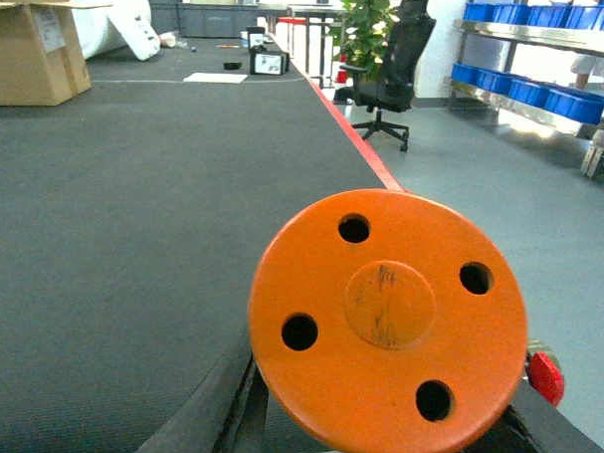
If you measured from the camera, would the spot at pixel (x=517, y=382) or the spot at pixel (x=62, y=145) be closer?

The spot at pixel (x=517, y=382)

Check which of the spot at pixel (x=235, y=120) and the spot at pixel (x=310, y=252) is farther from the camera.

The spot at pixel (x=235, y=120)

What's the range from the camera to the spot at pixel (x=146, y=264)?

19.1 inches

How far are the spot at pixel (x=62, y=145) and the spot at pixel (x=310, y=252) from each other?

37.7 inches

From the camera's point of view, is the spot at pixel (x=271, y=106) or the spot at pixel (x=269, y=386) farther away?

The spot at pixel (x=271, y=106)

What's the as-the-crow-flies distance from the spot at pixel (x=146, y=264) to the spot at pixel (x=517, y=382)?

18.8 inches

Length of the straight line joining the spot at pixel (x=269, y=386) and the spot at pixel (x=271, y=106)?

46.1 inches

